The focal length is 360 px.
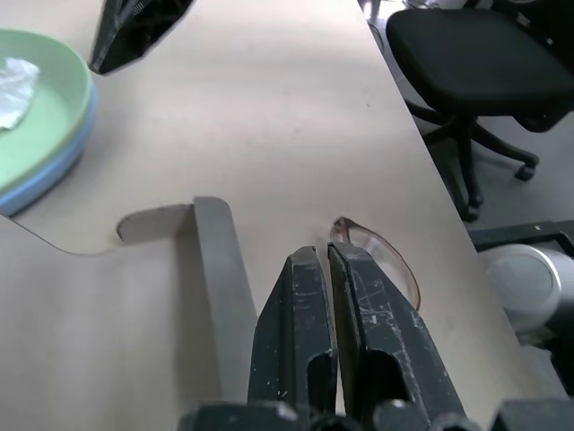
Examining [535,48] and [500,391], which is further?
[535,48]

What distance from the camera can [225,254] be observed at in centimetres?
16.9

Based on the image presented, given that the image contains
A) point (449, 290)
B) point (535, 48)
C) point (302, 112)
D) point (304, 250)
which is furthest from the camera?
point (535, 48)

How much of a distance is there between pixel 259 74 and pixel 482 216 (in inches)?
39.13

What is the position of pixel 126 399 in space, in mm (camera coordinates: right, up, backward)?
(-67, -76, -147)

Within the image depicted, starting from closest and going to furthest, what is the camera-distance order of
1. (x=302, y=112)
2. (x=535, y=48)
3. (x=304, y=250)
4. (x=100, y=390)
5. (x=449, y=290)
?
1. (x=304, y=250)
2. (x=100, y=390)
3. (x=449, y=290)
4. (x=302, y=112)
5. (x=535, y=48)

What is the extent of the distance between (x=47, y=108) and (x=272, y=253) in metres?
0.184

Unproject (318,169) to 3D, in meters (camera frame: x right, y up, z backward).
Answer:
(0.021, 0.031, -0.228)

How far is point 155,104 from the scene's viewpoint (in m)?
0.252

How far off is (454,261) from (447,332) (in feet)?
0.138

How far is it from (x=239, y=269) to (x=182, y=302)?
3.3 cm

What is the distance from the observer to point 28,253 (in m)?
0.179

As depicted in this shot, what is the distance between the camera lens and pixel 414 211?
214 mm

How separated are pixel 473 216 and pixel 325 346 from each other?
112.7 cm

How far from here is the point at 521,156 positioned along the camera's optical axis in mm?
1113

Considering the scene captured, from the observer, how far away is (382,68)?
0.300 m

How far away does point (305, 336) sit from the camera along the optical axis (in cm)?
6.3

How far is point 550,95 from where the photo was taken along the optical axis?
835mm

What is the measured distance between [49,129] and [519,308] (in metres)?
0.396

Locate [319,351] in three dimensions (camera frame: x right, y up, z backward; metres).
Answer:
(0.006, -0.023, -0.061)

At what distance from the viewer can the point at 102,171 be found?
8.44 inches

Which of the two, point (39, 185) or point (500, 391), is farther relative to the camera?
point (39, 185)

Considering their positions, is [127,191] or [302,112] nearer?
[127,191]
